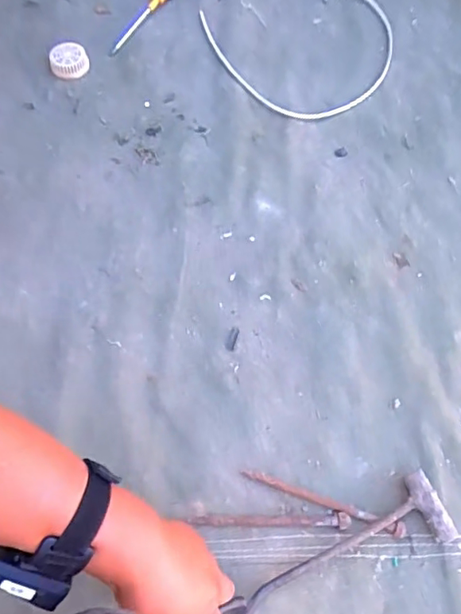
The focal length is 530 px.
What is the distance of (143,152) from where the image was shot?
75.0cm

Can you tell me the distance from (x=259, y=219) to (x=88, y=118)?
0.292 m

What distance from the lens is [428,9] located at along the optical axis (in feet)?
2.693

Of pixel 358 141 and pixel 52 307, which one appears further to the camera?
pixel 358 141

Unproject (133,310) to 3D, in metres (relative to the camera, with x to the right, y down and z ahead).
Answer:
(-0.117, 0.006, 0.645)

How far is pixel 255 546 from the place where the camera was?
52.5 cm

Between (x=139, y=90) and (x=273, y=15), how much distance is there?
23.2 centimetres

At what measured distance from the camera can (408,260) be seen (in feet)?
2.192

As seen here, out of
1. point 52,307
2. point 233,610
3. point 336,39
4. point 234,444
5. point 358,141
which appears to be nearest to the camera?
point 233,610

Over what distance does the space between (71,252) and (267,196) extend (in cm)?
25.9

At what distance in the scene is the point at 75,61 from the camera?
0.808m

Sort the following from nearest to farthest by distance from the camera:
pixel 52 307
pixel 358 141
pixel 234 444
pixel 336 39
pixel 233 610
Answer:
pixel 233 610, pixel 234 444, pixel 52 307, pixel 358 141, pixel 336 39

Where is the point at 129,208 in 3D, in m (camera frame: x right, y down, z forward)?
(-0.130, -0.125, 0.710)

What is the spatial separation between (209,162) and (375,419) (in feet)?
1.313

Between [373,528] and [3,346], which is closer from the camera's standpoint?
[373,528]

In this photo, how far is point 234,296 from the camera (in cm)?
66.2

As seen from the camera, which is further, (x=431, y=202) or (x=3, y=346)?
(x=431, y=202)

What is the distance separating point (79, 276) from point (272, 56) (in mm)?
424

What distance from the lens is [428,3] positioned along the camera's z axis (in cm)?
82.5

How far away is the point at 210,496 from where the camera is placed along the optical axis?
0.546 m

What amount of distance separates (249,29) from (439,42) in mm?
271

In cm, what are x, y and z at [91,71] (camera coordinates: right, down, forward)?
(-20.2, -34.0, 81.5)

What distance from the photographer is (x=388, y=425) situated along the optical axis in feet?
1.909
